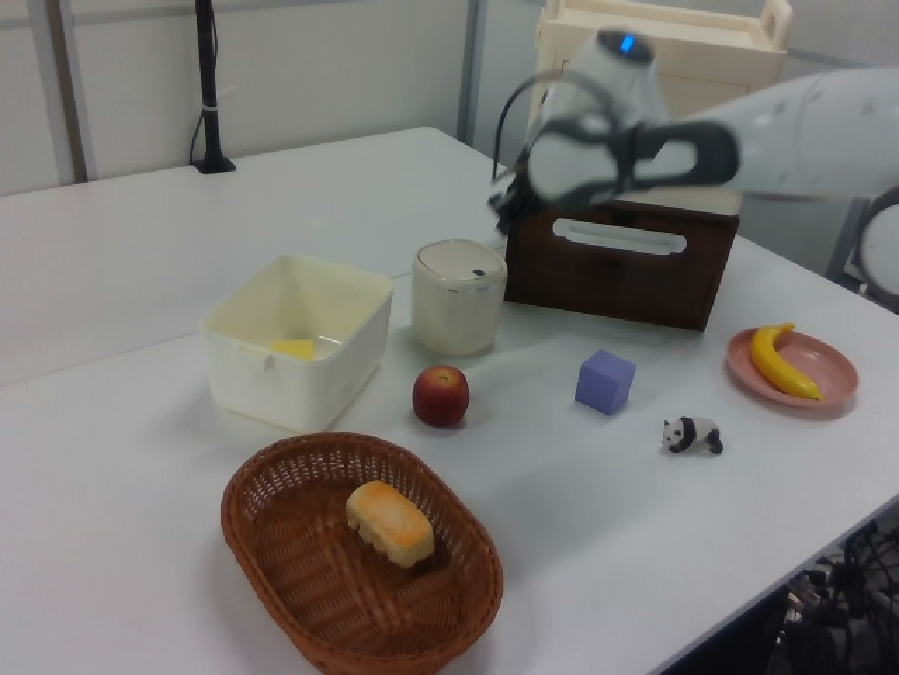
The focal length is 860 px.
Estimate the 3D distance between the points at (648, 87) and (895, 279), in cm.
40.5
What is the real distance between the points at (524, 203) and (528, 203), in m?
0.009
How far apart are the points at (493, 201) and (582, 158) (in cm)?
26.8
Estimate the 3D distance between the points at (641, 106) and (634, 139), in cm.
12.7
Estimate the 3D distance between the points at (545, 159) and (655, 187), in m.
0.134
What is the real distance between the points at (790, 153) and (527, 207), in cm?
45.9
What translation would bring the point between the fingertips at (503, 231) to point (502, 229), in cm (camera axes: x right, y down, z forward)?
-0.3, 0.1, -2.2
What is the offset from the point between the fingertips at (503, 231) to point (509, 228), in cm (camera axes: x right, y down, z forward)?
0.6, -0.1, -2.4
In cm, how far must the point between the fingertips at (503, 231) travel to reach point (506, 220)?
7.2
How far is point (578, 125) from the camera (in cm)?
89.5
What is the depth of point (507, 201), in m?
1.131
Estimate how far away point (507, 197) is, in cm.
113.0
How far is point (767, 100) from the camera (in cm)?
75.4
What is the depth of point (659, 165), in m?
0.810
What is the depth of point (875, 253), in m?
0.625
